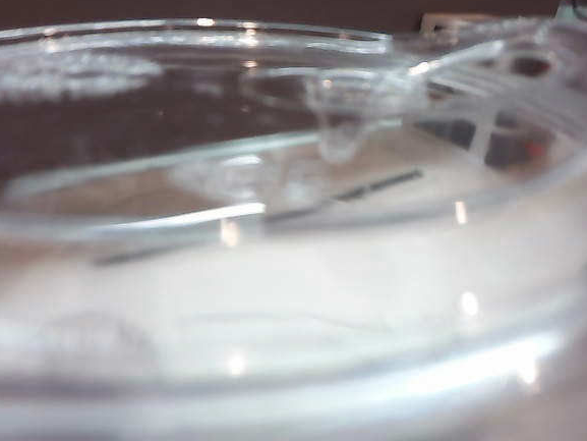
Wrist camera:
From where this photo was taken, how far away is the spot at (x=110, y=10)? 388 millimeters
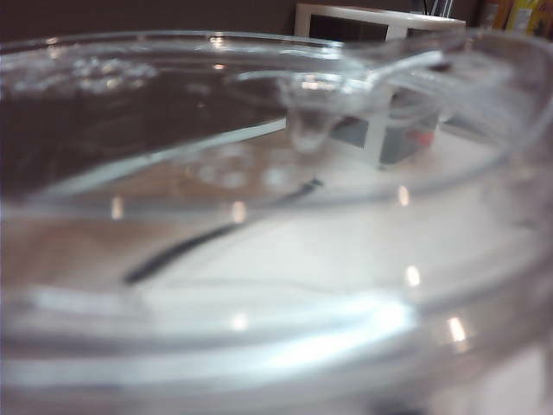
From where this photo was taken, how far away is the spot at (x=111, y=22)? 309 millimeters
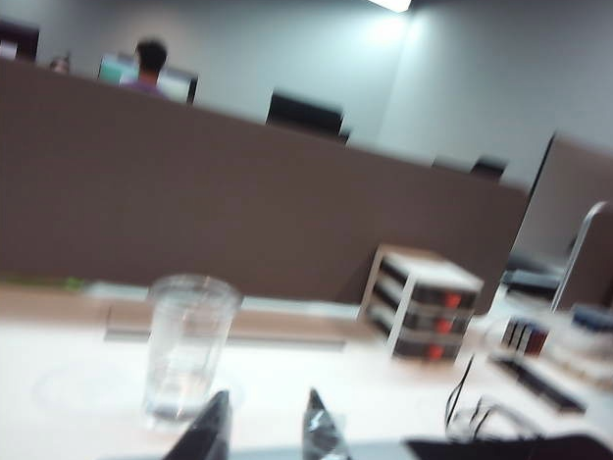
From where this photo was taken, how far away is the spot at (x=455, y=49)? 3254 millimeters
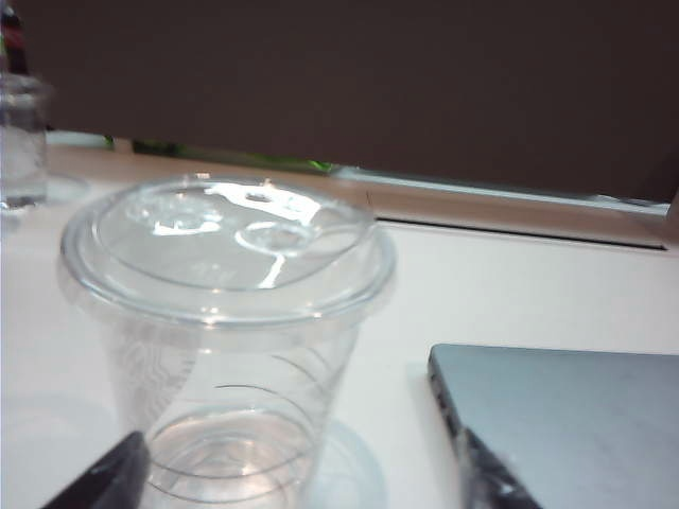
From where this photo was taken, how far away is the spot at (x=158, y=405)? 265 millimeters
